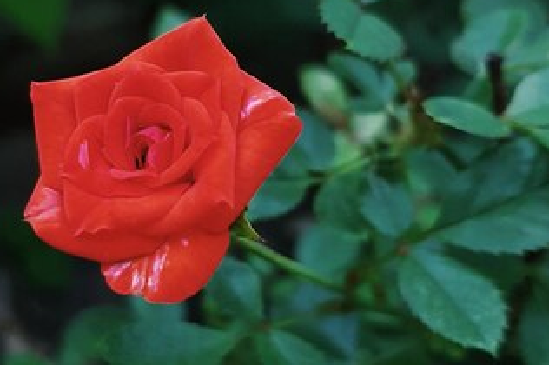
Q1. Looking at the picture, what's the actual width of the red rose?
A1. 4cm

Q2. Seen from the camera, which is farther off, the rose stem at 289,265 or the red rose?
A2. the rose stem

Q3. Estimate the distance that separates the rose petal at 261,138 and the rose stem at 289,265.
A3. 6cm

